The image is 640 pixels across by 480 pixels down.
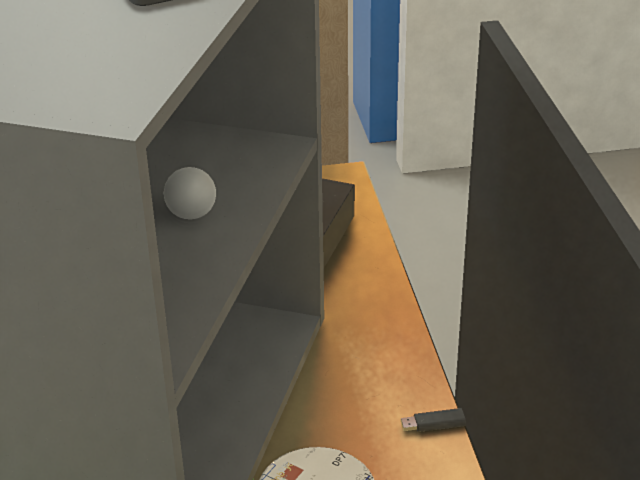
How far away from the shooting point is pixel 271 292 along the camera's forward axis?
1136 millimetres

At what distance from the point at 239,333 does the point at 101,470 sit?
32.1cm

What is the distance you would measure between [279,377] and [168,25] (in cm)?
40.8

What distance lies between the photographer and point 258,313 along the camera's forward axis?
44.95 inches

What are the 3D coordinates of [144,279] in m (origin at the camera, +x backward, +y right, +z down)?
(-0.700, -0.102, 0.023)

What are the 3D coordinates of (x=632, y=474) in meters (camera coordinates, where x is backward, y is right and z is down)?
(-1.020, 0.264, 0.198)

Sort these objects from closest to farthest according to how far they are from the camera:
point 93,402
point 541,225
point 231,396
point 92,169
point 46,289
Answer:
point 92,169, point 46,289, point 93,402, point 231,396, point 541,225

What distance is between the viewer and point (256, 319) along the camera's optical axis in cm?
113.5

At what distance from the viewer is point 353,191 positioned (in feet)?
4.159

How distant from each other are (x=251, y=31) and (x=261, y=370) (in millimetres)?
302

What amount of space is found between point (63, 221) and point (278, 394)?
40.4 centimetres

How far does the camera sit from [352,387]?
3.526 feet

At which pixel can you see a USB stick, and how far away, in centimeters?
[434, 420], 102.7 centimeters

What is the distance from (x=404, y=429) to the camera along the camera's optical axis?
3.364 ft

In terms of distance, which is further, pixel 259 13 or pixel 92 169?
pixel 259 13

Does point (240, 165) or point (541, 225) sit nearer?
point (240, 165)

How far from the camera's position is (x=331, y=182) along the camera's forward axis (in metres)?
1.270

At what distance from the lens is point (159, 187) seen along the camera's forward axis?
37.94 inches
